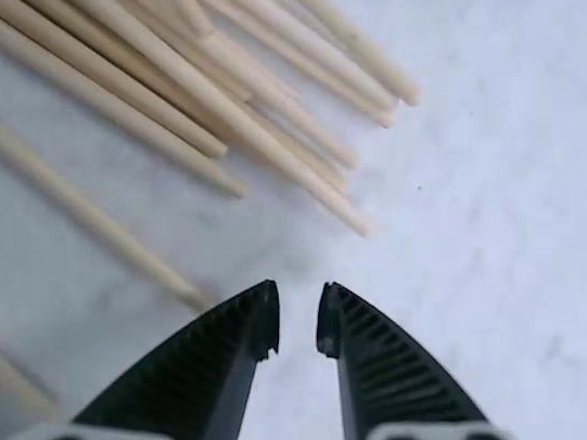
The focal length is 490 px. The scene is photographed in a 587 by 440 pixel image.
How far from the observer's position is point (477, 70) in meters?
0.16

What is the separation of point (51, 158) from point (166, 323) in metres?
0.05

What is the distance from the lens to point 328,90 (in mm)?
144

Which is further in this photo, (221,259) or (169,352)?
(221,259)

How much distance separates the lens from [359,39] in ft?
0.47

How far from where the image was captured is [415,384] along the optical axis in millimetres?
91

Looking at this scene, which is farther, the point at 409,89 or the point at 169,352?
the point at 409,89

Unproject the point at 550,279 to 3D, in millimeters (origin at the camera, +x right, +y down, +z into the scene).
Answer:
(91, 21, 178)

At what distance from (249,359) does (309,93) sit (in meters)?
0.08

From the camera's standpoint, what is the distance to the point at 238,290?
144 millimetres

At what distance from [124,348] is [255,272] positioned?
0.137 ft

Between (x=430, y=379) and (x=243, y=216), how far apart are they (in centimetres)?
7.0

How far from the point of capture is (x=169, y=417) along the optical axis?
0.08 meters

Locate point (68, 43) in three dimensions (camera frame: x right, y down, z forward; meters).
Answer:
(-0.056, -0.044, 0.122)

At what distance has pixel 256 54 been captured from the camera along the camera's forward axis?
138 millimetres

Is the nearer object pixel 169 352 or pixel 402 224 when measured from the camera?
pixel 169 352

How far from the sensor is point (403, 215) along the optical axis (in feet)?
0.52

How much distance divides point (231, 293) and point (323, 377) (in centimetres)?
4.1

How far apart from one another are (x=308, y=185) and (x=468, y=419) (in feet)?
0.26

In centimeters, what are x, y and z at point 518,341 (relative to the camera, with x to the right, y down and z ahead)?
(7.9, 4.3, 17.6)

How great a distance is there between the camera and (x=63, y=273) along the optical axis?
12.9 centimetres
